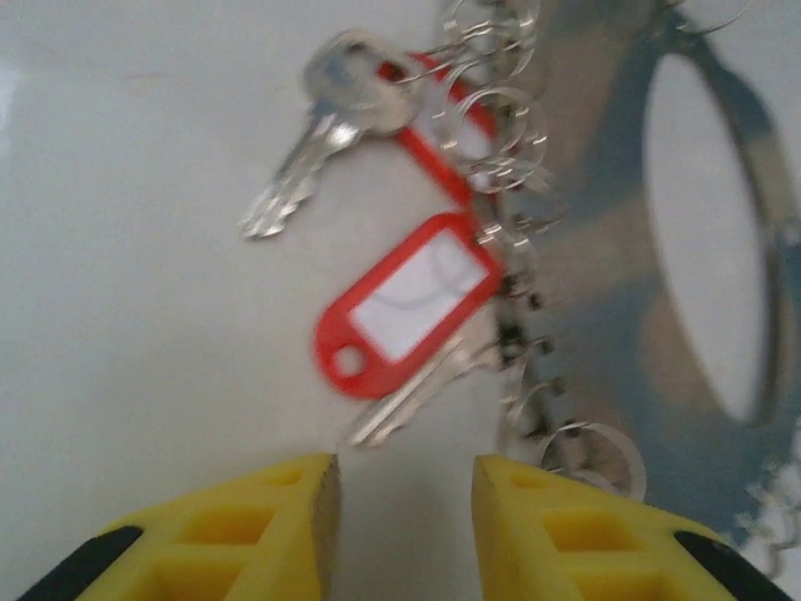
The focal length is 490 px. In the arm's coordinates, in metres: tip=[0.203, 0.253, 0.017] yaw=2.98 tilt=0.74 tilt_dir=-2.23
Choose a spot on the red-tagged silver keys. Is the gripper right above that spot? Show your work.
Red-tagged silver keys: at (413, 301)
Spot straight below the gripper: (392, 471)
Offset right in the image ≈ 0.004 m
Offset up in the image ≈ 0.035 m
Image right, in the arm's axes = (cos(yaw), sin(yaw)) = (cos(2.98), sin(2.98)) = (-0.987, 0.161)
Image up, in the arm's axes = (-sin(yaw), cos(yaw)) = (-0.161, -0.987)
Move = offset right × image right + offset up × image up = 0.004 × (-0.987, 0.161) + 0.035 × (-0.161, -0.987) = (-0.010, -0.034) m
New position = tip + move = (0.203, 0.253) + (-0.010, -0.034) = (0.193, 0.219) m
Length of the move = √((-0.010)² + (-0.034)²) = 0.035 m
Lined up (within 0.02 m)? 0.035 ≥ 0.02, so no
